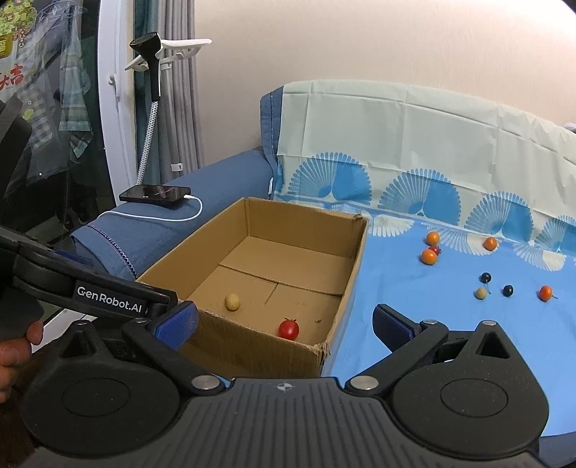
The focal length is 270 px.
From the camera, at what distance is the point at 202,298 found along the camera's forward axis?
18.23 inches

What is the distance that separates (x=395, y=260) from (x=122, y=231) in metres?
0.590

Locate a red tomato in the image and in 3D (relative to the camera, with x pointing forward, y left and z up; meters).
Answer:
(289,328), at (0.377, -0.005, -0.127)

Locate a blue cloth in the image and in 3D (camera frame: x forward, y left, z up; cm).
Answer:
(399, 282), at (54.1, -24.5, -8.9)

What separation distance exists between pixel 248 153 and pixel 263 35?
0.525 meters

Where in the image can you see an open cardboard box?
[355, 259]

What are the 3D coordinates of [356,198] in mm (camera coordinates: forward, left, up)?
(823, -223, 133)

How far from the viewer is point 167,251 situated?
46.1 cm

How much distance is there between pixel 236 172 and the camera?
2.403 ft

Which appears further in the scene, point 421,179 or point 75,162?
point 75,162

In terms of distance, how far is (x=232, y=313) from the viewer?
43.8 centimetres

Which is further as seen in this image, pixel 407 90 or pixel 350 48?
pixel 350 48

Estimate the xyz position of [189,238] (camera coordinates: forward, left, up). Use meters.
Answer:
(0.451, 0.167, 0.005)

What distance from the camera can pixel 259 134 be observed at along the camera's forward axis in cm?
107.7

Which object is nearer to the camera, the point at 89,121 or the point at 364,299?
the point at 364,299

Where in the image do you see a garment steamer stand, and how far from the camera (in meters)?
[155, 72], 0.720 meters

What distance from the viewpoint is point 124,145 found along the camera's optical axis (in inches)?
40.18

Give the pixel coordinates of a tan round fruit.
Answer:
[232, 301]

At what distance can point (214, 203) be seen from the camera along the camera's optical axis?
59.4 centimetres

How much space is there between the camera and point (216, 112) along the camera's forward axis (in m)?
1.096

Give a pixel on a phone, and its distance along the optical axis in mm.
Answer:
(156,193), 518 mm

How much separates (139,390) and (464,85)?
3.455ft

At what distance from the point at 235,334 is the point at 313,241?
1.107 ft
